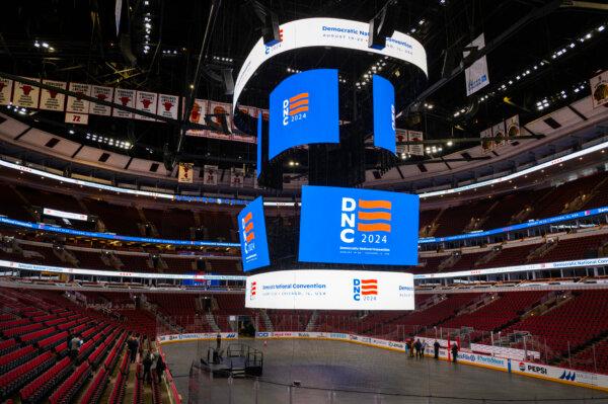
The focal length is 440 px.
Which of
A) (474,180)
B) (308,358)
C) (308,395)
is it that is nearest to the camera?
(308,395)

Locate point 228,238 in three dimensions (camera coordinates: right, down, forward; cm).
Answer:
(-802, 387, 4653)

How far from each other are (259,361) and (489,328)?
15.4 meters

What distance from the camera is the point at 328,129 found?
12.3 meters

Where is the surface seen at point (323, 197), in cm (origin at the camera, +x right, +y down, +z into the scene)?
(53, -11, 1171)

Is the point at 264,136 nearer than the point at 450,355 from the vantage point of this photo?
Yes

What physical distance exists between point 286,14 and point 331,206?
9532mm

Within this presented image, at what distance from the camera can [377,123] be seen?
12828mm

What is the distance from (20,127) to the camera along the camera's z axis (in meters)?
33.1

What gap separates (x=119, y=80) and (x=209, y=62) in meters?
8.14

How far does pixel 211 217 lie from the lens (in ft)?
163

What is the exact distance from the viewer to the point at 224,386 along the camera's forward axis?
15.4 meters

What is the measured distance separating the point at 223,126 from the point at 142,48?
5.49 meters

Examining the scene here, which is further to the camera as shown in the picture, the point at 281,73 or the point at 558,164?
the point at 558,164

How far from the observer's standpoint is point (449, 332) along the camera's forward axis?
83.7 feet

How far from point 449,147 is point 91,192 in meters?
34.2

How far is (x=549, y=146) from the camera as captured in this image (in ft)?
110

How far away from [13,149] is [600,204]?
140ft

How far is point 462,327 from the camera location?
86.6 feet

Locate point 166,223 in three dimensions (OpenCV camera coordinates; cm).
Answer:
(-1445, 224, 4612)

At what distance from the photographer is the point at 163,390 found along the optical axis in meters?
13.5

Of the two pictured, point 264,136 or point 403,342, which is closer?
point 264,136

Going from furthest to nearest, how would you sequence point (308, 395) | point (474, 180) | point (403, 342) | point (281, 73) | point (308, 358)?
point (474, 180), point (403, 342), point (308, 358), point (281, 73), point (308, 395)
